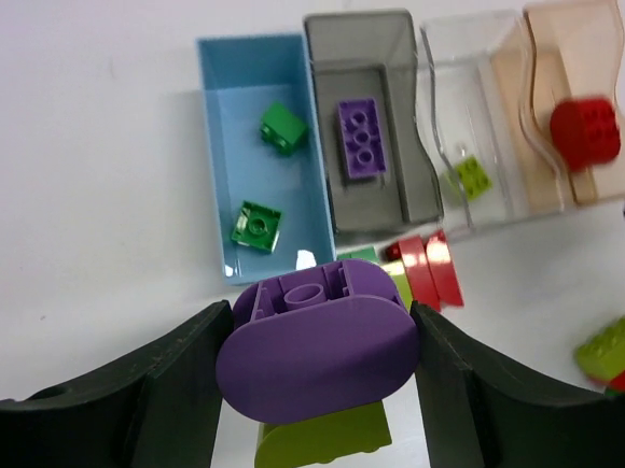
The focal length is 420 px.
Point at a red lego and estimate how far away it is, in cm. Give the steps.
Pixel: (586, 137)
Edges: (575, 100), (596, 164)
Size in pixels = sqrt((596 - 575)^2 + (164 - 100)^2) = 67 px
Actual size ≈ 5.6 cm
Distance from the camera = focal length * actual size / size in pixels = 420 * 5.6 / 67 = 35.1 cm
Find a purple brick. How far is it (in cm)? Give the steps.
Pixel: (359, 121)
Edges: (355, 100), (367, 177)
Size in pixels = sqrt((367 - 355)^2 + (177 - 100)^2) = 78 px
Actual size ≈ 6.5 cm
Distance from the camera = focal length * actual size / size in pixels = 420 * 6.5 / 78 = 35.0 cm
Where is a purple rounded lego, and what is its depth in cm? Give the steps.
Pixel: (322, 343)
Edges: (217, 367), (410, 317)
Size in pixels = sqrt((410 - 217)^2 + (367 - 317)^2) = 199 px
Actual size ≈ 5.7 cm
Distance from the camera = focal length * actual size / size in pixels = 420 * 5.7 / 199 = 12.0 cm
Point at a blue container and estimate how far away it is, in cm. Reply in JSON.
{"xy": [251, 72], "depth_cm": 32.8}
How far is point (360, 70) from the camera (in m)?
0.365
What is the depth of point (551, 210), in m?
0.377
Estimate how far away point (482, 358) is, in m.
0.091
